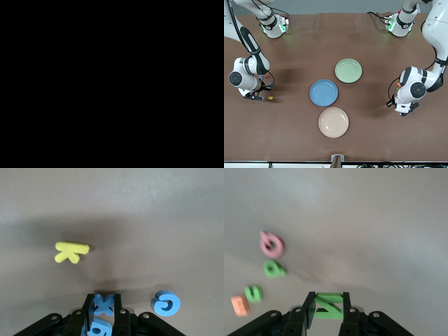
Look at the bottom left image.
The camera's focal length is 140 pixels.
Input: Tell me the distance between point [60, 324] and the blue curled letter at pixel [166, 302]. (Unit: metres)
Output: 0.118 metres
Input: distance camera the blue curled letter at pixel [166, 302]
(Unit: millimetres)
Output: 160 millimetres
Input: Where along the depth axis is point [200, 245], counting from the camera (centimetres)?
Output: 14.8 centimetres
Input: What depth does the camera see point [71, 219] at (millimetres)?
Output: 138 millimetres
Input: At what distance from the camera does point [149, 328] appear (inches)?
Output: 3.8 inches
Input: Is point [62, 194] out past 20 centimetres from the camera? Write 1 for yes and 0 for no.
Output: 0
